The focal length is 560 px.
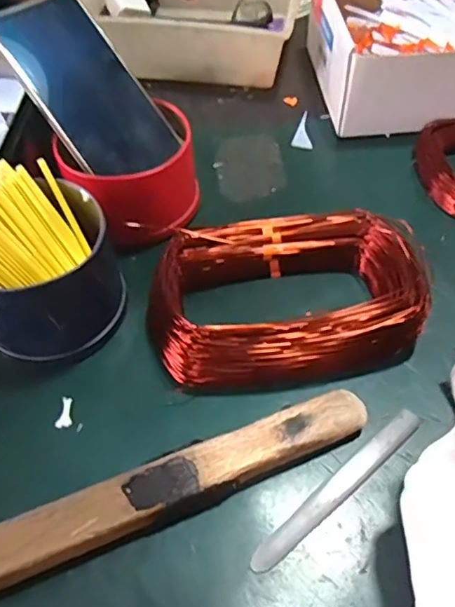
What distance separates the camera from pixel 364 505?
31.2 cm

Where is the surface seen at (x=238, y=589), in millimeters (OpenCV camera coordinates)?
(5, 147, 281)

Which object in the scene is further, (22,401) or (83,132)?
(83,132)

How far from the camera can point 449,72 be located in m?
0.466

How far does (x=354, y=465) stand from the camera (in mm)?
320

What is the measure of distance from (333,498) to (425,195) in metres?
0.269

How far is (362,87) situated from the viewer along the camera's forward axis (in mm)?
471

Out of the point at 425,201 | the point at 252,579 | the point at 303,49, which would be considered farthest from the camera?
the point at 303,49

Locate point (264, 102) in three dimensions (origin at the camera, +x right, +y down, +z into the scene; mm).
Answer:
(37, -199, 559)

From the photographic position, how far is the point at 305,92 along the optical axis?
1.865 feet

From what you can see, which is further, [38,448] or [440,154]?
[440,154]

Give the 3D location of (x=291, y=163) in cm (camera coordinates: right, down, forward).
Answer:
(5.7, -12.3, 49.4)

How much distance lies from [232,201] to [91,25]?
0.566 feet

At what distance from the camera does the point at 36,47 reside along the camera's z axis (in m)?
0.412

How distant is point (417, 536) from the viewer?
0.251 meters

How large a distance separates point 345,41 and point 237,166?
0.135m

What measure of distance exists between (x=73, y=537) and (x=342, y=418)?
16.0cm

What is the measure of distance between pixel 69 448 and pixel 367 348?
197mm

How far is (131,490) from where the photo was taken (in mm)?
294

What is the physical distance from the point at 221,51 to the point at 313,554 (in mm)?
455

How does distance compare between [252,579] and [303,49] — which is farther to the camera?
[303,49]

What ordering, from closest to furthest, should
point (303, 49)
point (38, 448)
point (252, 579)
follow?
point (252, 579) → point (38, 448) → point (303, 49)

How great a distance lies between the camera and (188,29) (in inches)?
20.94
